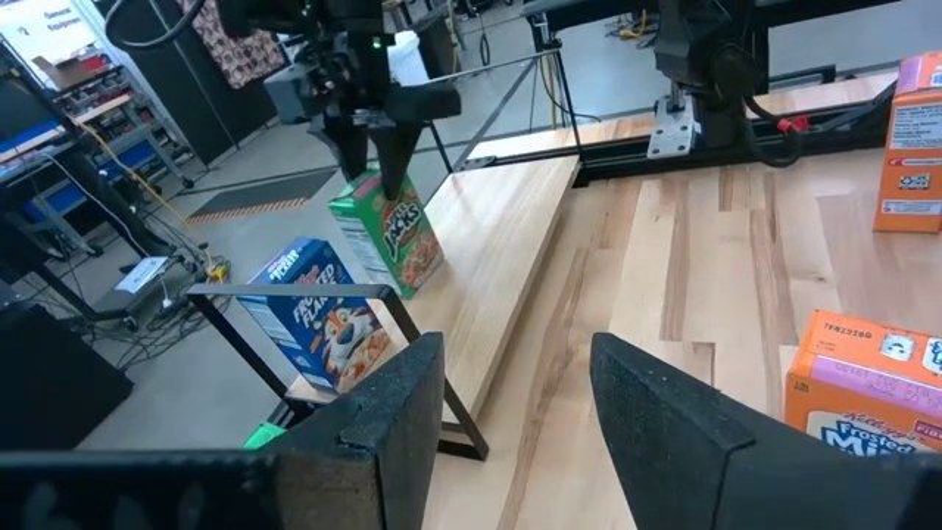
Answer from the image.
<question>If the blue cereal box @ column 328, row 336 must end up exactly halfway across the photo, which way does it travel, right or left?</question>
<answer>Right</answer>
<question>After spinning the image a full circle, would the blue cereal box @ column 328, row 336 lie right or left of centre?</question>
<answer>Left</answer>
